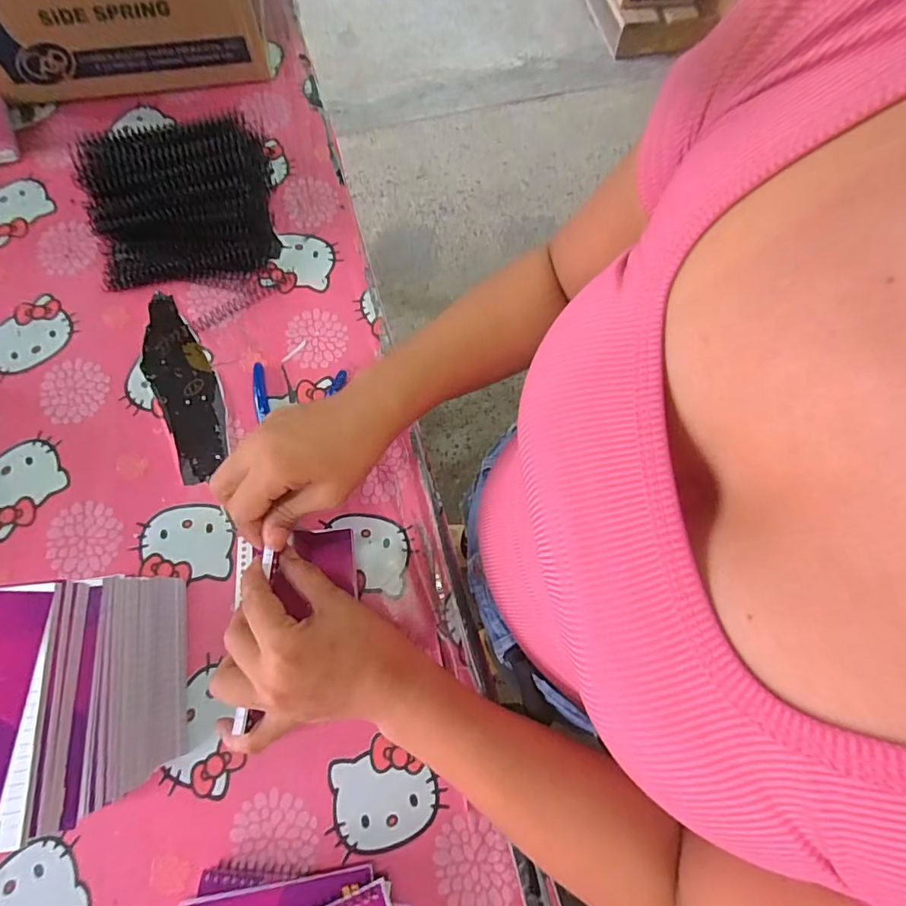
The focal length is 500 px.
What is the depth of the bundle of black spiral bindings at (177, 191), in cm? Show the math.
Edges: (86, 211), (272, 182)
Actual size ≈ 19.1 cm
Size in the image = √((272 − 86)² + (211 − 182)²) = 188 px
Depth = focal length × actual size ÷ size in the image = 500 × 19.1 ÷ 188 = 50.8 cm
